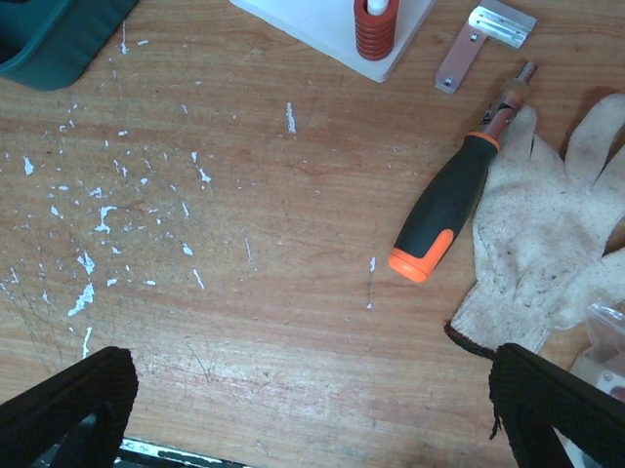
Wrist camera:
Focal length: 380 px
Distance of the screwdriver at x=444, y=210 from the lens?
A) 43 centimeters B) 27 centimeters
B
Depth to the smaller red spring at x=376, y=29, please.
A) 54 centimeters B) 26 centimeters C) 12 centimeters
B
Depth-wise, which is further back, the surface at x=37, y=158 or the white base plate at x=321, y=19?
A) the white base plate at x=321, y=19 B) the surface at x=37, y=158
B
